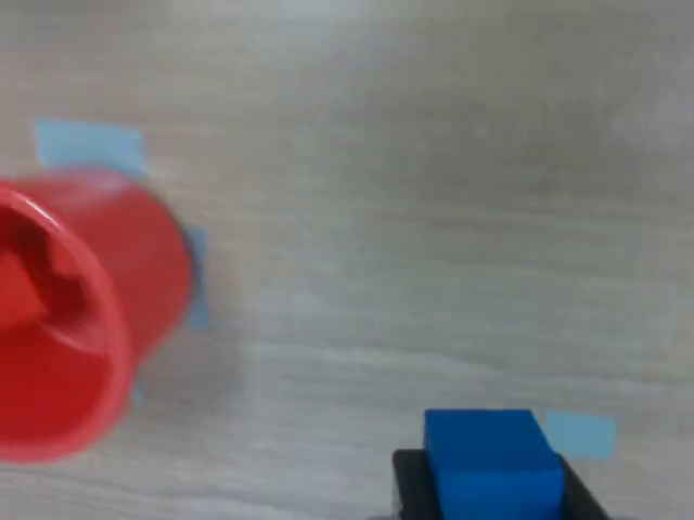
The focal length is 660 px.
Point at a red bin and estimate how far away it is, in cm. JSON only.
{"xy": [94, 259], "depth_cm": 20.0}
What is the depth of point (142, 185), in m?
0.264
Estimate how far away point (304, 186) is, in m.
0.254
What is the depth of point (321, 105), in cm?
24.3
